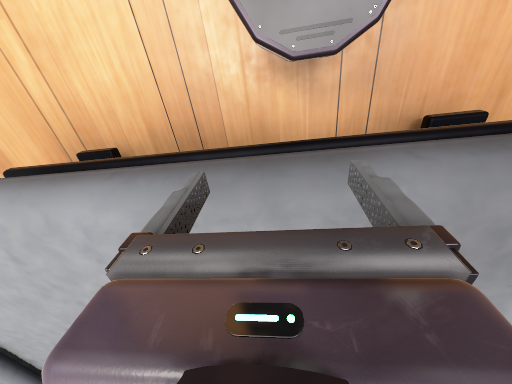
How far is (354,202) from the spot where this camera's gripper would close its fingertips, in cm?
14.7

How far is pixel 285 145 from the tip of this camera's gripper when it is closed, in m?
0.440

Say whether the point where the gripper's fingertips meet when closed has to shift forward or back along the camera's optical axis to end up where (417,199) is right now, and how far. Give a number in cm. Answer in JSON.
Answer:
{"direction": "forward", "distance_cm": 8.6}

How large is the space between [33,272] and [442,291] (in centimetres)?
60.8

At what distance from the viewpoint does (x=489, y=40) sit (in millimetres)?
794

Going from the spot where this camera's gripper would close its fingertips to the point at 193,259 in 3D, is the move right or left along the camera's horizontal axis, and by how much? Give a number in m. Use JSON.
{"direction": "left", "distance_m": 0.036}

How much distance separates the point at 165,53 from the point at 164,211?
3.490 feet

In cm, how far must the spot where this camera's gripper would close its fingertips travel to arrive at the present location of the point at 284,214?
12.1

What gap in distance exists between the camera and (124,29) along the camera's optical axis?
87.7cm

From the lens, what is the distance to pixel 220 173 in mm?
293

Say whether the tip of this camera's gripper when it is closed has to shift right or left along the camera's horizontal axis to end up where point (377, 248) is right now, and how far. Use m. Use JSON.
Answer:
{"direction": "right", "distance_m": 0.023}

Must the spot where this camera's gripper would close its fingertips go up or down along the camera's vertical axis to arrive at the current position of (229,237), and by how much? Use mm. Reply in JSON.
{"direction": "down", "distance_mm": 29}

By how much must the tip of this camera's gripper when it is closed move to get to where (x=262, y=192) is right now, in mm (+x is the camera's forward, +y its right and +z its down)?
(110, -6, 12)

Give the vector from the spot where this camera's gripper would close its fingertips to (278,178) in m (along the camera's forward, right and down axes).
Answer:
(0.111, 0.015, -0.006)

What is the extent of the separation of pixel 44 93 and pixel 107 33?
19.65 inches

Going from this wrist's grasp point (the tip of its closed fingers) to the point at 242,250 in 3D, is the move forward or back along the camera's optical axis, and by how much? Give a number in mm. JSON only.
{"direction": "back", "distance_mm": 91}

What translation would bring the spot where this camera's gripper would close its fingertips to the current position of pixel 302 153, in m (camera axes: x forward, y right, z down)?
(0.145, 0.054, -0.046)

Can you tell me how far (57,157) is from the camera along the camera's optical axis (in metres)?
1.247

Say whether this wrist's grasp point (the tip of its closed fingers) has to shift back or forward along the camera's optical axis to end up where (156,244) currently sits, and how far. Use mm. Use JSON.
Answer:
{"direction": "back", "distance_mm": 83}

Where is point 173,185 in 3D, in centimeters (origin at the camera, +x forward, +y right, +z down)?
(29.5, -11.8, -0.9)
